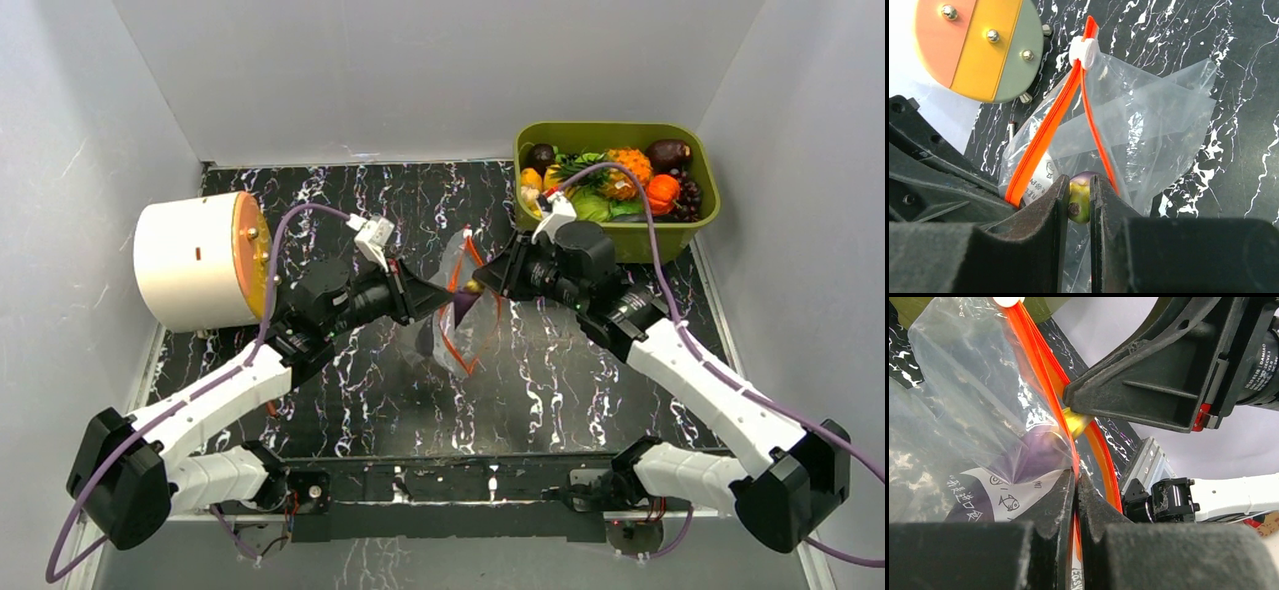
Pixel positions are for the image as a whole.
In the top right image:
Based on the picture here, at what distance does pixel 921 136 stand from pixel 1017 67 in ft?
1.205

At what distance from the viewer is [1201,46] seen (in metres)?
0.366

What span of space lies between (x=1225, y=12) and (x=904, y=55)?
502mm

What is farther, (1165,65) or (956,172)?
(1165,65)

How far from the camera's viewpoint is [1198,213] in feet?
1.085

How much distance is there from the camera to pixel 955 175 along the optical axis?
0.610ft

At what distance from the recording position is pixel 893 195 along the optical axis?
18.0 centimetres

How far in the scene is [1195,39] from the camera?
0.374 metres

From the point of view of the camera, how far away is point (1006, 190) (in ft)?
0.577

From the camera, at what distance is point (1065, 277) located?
0.447 m

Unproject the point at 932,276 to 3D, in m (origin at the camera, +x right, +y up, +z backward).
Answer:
(-0.017, -0.015, -0.030)

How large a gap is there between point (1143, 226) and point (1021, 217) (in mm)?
59

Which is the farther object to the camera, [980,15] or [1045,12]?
[1045,12]

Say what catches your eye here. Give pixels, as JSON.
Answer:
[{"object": "zip-top bag", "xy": [1153, 116]}, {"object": "small white slider", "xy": [1083, 50]}, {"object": "orange-red zipper", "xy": [1044, 140]}, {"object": "purple eggplant toy", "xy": [1080, 201]}]

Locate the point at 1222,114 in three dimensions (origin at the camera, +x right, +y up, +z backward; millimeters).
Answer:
(179, 41, -333)

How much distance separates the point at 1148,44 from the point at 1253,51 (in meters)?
0.155

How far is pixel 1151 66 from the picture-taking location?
412 millimetres

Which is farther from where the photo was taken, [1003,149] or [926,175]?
[1003,149]
